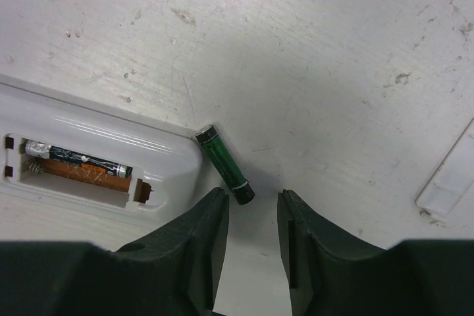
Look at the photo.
<question>Determine whether the gripper is lined up with the green battery @ <208, 137> to a tolerance of 0.016 metres. Answer yes or no.</question>
<answer>no</answer>
<question>Looking at the image, is the dark cylindrical battery @ <37, 149> situated on the gripper's left or right? Reply in plain English.</question>
<answer>The dark cylindrical battery @ <37, 149>? left.</answer>
<question>how much further does the gripper need to advance to be level with the green battery @ <208, 137>
Reply in plain English.</question>
<answer>Still 0.010 metres.</answer>
